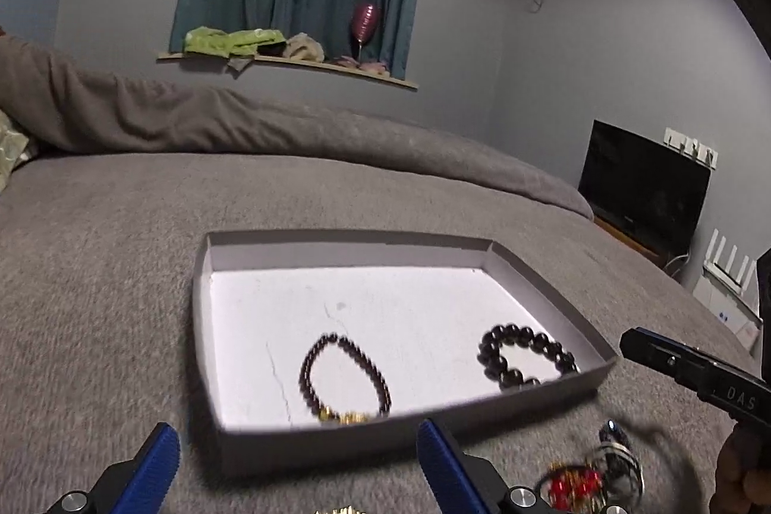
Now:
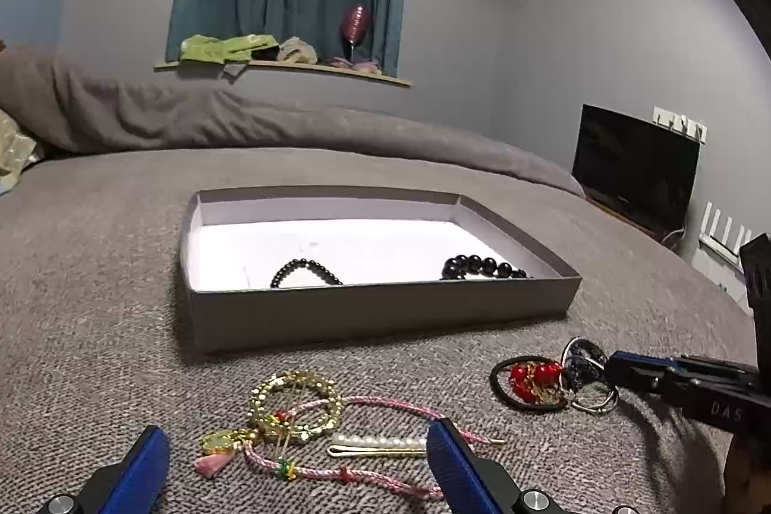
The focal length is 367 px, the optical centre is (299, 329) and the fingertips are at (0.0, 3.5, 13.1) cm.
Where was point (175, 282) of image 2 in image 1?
[186, 362]
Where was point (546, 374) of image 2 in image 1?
[586, 492]
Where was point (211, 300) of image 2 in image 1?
[244, 439]
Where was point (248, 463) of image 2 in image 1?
out of view
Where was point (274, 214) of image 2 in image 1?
[292, 261]
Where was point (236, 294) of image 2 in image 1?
[271, 434]
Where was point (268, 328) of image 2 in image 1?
[305, 457]
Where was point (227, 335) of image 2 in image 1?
[259, 465]
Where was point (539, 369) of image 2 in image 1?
[580, 487]
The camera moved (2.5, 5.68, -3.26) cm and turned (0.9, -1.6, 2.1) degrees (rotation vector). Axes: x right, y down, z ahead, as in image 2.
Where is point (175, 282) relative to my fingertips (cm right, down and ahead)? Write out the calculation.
In image 1: (186, 362)
Lens distortion: small
With the camera's turn undone = (186, 362) rotated by (-0.9, 1.6, -2.1) degrees = (198, 371)
Shift in y = 371 - 282 = 89 px
Pixels from centre = 371 - 329 = 42 px
Depth = (focal length · move down - pixels from centre · move ahead) / shift = (367 · 5.68 - 42 · (-3.26)) / 89 = (2084.56 - (-136.92)) / 89 = 2221.48 / 89 = 25.0 cm
Right of the camera ≈ -8.8 cm
Down from the camera ≈ -3.4 cm
Offset = (right, down, depth) - fingertips = (-8.8, -3.4, 25.0) - (0.0, 3.5, 13.1) = (-8.8, -6.9, 11.9) cm
Would closing now pinch that exact spot? no
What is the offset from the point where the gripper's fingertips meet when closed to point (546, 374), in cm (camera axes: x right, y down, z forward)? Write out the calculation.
In image 1: (586, 492)
Lens distortion: too large to triangulate
Estimated depth ≈ 16.3 cm
Right of the camera ≈ 13.2 cm
Down from the camera ≈ 2.4 cm
Offset = (right, down, depth) - fingertips = (13.2, 2.4, 16.3) - (0.0, 3.5, 13.1) = (13.2, -1.1, 3.2) cm
Would closing now pinch that exact spot? no
